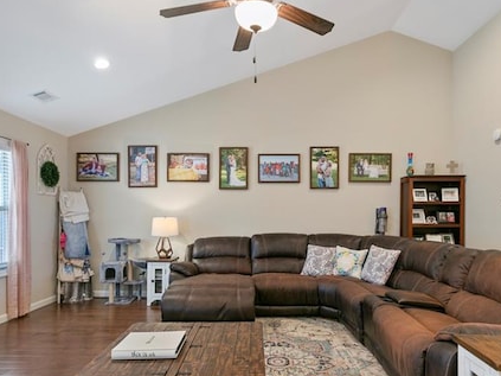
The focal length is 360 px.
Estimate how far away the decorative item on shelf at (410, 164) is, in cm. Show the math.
Endpoints: (410, 152), (410, 176)
Actual size ~ 36.2 cm
Size in pixels = 176 - 152 = 24 px
Distance = focal length * actual size / size in pixels = 360 * 36.2 / 24 = 543.0 cm
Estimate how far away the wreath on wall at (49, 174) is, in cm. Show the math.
Endpoints: (49, 160), (49, 188)
Actual size ~ 38.4 cm
Size in pixels = 188 - 160 = 28 px
Distance = focal length * actual size / size in pixels = 360 * 38.4 / 28 = 493.7 cm
